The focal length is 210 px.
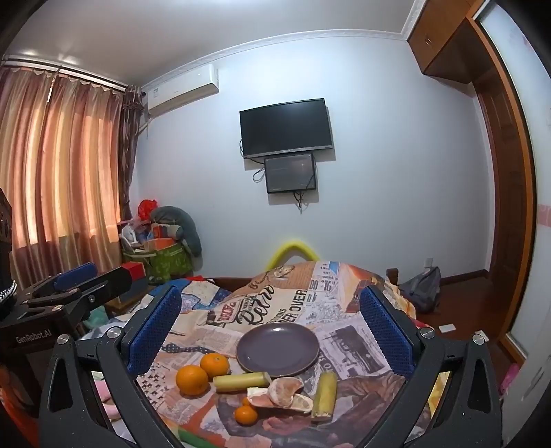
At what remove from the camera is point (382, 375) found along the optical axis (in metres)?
0.32

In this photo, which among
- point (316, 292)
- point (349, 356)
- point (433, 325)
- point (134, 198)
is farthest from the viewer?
point (134, 198)

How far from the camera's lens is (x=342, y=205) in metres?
1.64

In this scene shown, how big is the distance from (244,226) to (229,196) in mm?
290

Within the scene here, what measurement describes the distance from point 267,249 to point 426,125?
6.043 ft

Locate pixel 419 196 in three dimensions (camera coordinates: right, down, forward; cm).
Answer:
(127.0, -27.6, 146.5)

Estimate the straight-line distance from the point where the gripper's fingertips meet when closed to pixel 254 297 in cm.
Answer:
66.2

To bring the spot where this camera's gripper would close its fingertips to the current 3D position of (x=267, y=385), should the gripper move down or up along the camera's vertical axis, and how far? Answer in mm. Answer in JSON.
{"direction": "down", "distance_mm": 255}

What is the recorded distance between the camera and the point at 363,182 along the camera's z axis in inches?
61.69

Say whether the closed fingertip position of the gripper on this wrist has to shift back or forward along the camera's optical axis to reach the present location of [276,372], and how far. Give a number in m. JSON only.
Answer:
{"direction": "forward", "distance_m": 0.243}

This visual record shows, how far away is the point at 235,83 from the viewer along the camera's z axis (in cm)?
165.6

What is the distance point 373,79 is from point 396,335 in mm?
2070

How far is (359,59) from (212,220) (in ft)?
6.77

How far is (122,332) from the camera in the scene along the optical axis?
0.07 metres

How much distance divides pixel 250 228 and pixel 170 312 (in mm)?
1749

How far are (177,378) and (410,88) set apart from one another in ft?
7.68

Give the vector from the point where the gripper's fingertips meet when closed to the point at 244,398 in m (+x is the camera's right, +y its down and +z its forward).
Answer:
(-0.045, 0.260, 0.156)

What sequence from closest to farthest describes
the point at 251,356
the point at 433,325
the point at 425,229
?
the point at 251,356 < the point at 433,325 < the point at 425,229

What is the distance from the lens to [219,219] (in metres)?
1.90

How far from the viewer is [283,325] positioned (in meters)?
0.53

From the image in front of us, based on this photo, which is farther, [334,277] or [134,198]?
[134,198]

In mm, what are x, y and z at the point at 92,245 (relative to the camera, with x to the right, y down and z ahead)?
(-1578, 151, 1410)

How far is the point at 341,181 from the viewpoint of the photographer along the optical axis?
63.32 inches

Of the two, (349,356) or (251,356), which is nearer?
(349,356)

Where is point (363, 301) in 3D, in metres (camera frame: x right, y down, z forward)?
(0.054, 0.042, 0.110)

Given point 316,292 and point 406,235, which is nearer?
point 316,292

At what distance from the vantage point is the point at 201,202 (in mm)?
1912
